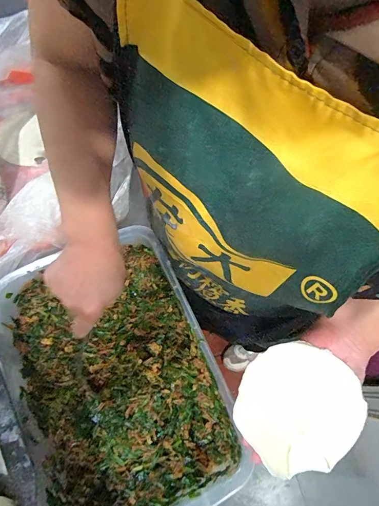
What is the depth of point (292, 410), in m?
0.31
